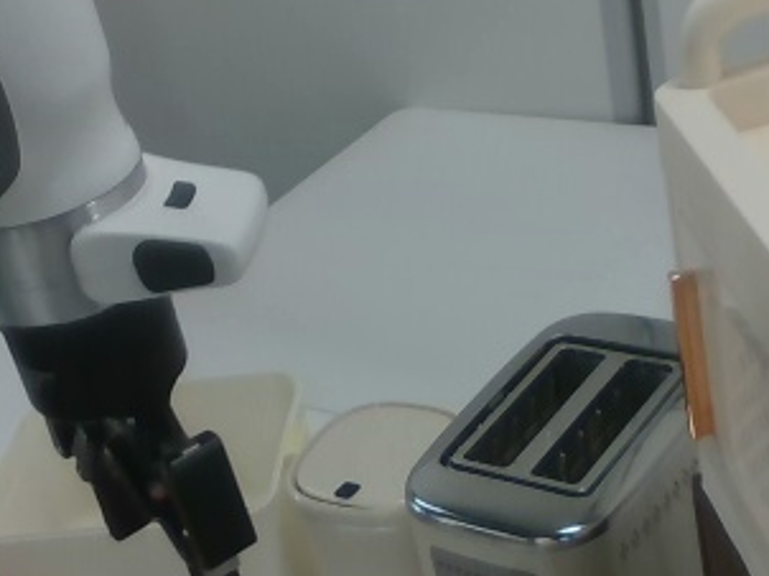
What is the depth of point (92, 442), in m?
0.716
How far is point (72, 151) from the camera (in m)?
0.605
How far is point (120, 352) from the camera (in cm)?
65.5
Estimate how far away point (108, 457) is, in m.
0.693
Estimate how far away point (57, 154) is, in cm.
60.1
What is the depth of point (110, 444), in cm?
69.5
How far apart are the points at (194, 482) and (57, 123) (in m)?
0.163
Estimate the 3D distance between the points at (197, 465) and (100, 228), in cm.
11.2
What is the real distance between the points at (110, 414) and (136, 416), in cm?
1.1
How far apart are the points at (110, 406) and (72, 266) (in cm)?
7.2
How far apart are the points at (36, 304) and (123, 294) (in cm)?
3.5
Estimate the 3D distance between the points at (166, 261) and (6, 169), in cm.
7.6
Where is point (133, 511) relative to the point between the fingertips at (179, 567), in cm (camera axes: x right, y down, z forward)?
-2.6, -2.6, 2.6
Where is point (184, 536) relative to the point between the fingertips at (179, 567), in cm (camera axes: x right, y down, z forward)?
1.0, -2.1, -6.9
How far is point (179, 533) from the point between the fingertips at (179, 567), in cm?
7.4
